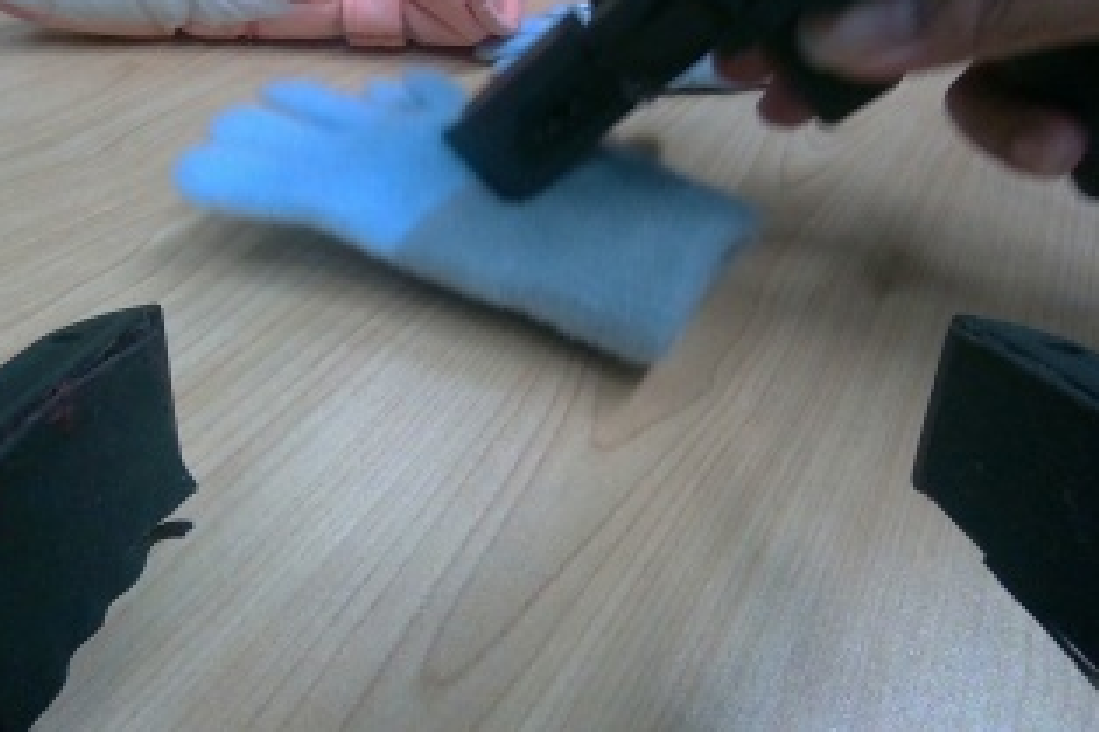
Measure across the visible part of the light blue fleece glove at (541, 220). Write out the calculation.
Physical size ≈ 13.1 cm
Opposite edges: (236, 109), (712, 283)
Apparent size = √((712 − 236)² + (283 − 109)²) = 507 px
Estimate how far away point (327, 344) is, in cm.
17.7
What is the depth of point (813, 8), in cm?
13.0
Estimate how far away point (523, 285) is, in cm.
17.2
